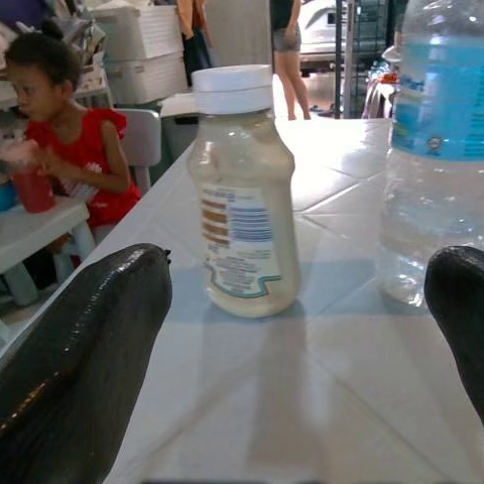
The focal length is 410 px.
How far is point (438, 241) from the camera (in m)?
0.224
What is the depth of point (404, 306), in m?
0.254
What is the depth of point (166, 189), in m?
0.465
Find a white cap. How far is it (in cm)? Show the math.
Position in the image: (232, 90)
Opposite edges: (195, 92), (272, 87)
Size in the image = sqrt((272 - 195)**2 + (92 - 87)**2) = 77 px
True size ~ 3.7 cm
Distance = focal length * true size / size in the image = 410 * 3.7 / 77 = 19.7 cm
